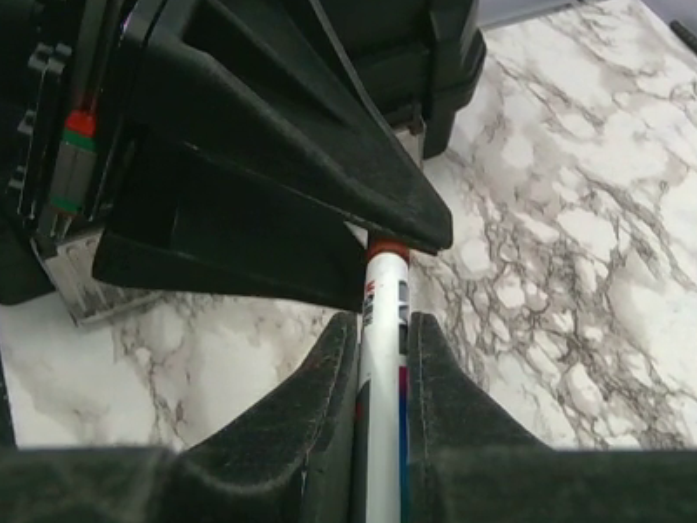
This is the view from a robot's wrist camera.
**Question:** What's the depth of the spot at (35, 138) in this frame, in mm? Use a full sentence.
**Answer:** From the lens, the spot at (35, 138) is about 150 mm away.

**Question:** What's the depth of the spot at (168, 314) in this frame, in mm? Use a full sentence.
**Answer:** From the lens, the spot at (168, 314) is about 522 mm away.

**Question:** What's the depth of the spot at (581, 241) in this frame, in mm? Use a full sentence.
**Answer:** From the lens, the spot at (581, 241) is about 555 mm away.

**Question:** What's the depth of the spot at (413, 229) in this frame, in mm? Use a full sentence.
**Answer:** From the lens, the spot at (413, 229) is about 163 mm away.

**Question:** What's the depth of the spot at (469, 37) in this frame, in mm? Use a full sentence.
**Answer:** From the lens, the spot at (469, 37) is about 492 mm away.

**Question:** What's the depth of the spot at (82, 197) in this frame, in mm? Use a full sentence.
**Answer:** From the lens, the spot at (82, 197) is about 162 mm away.

